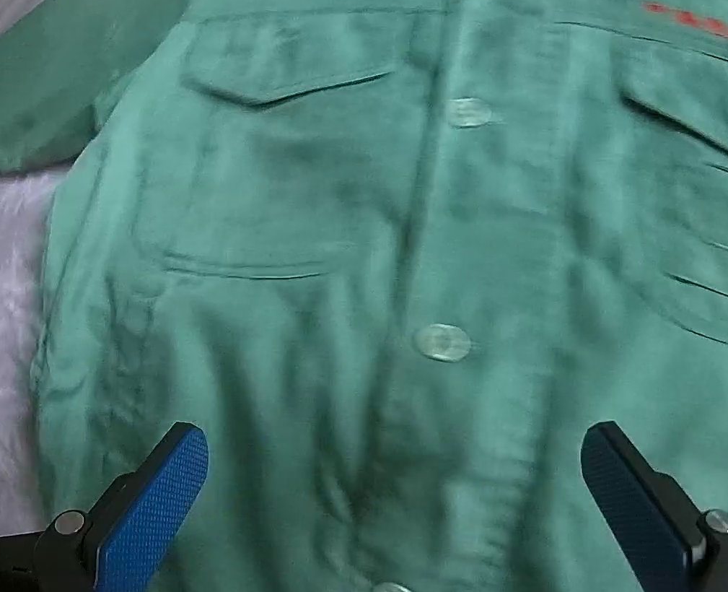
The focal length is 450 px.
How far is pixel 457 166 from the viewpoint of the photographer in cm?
18.7

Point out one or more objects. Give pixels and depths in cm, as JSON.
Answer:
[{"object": "button strip", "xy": [441, 342], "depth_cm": 16.4}, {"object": "green jacket", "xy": [462, 256], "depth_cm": 17.5}]

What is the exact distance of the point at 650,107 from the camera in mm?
171

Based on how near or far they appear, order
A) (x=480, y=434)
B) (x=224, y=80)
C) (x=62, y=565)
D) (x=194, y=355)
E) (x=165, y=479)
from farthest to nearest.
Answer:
(x=224, y=80), (x=194, y=355), (x=480, y=434), (x=165, y=479), (x=62, y=565)

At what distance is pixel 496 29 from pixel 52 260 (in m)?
0.289

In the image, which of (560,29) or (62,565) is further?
(560,29)

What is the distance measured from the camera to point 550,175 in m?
0.177

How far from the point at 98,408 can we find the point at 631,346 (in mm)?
266

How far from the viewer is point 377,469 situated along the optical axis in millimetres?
156

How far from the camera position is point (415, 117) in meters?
0.197

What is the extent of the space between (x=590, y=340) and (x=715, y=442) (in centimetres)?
7.3

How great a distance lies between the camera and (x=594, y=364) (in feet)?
0.491

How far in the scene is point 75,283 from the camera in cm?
21.7

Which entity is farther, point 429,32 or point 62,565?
point 429,32

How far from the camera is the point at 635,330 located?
0.151 meters

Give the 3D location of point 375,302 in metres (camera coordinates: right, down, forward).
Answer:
(0.005, 0.002, 0.175)

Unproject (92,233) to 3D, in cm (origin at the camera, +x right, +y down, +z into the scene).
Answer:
(-16.0, -3.6, 22.1)

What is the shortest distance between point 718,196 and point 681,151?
0.029 m
